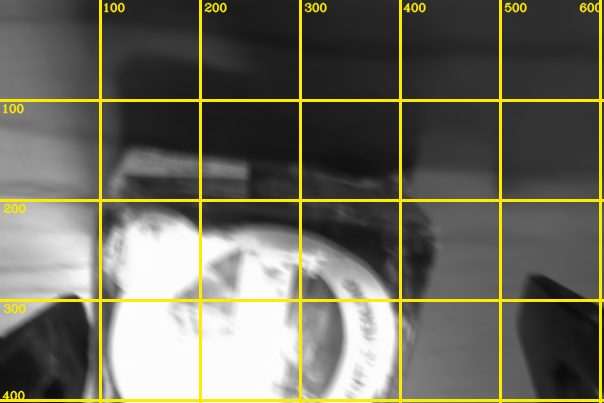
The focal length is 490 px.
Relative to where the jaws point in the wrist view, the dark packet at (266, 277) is 2.0 cm up.
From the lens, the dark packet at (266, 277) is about 8.0 cm away.
